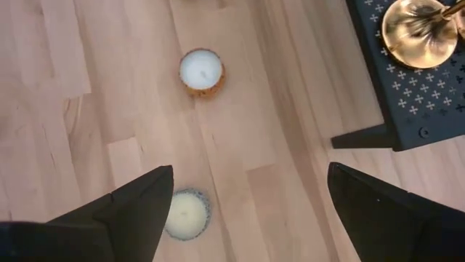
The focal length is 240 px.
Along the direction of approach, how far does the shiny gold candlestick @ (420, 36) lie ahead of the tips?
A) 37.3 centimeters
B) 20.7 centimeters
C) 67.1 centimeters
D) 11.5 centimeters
D
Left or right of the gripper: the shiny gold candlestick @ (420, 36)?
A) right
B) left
A
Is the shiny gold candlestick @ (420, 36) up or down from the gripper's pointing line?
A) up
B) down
A
